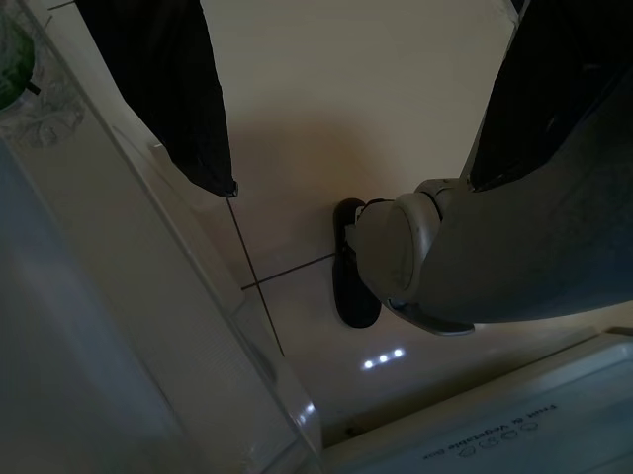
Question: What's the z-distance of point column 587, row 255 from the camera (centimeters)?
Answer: It's 12.4 cm away.

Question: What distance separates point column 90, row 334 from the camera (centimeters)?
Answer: Around 24.3 cm.

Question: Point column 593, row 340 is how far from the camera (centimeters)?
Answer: 53.5 cm from the camera.

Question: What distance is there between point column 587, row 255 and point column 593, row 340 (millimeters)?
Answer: 520 mm or so.

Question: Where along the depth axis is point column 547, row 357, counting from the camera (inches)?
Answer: Its depth is about 20.9 in.

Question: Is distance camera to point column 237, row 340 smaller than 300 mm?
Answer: yes

